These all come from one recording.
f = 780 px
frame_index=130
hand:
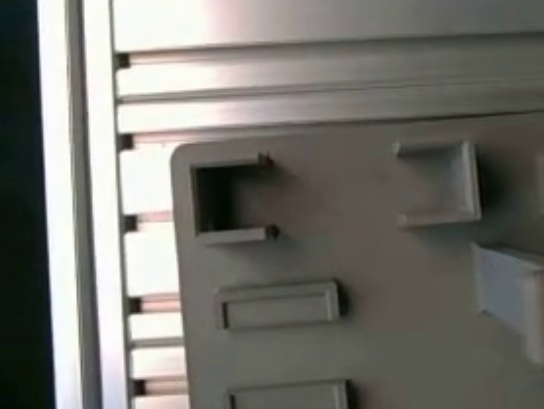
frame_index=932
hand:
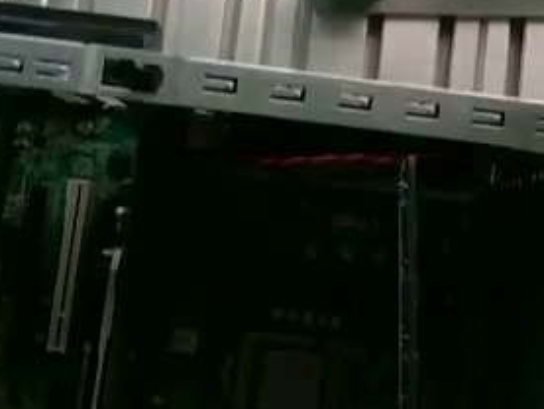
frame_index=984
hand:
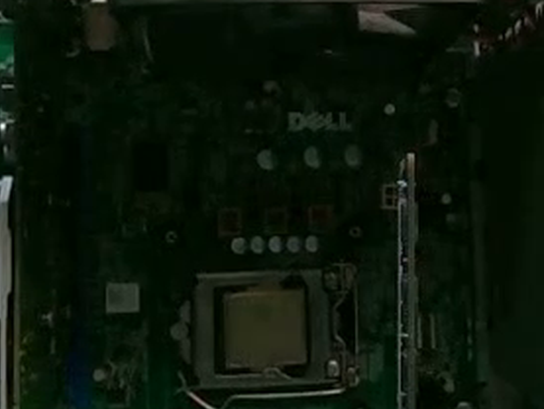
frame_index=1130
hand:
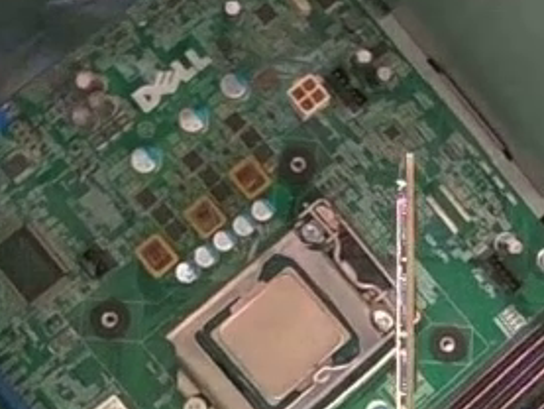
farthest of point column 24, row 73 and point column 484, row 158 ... Point column 484, row 158
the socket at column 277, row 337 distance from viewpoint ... 24.4 centimetres
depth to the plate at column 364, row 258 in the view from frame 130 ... 37.1 centimetres
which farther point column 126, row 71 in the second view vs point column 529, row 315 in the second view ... Point column 529, row 315 in the second view
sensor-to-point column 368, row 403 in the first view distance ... 37.1 centimetres
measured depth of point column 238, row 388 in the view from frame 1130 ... 24.5 centimetres
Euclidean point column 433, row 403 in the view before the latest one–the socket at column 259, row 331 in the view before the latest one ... 7.9 centimetres
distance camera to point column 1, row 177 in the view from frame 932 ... 41.5 centimetres
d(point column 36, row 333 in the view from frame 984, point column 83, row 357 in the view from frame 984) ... 5.6 centimetres
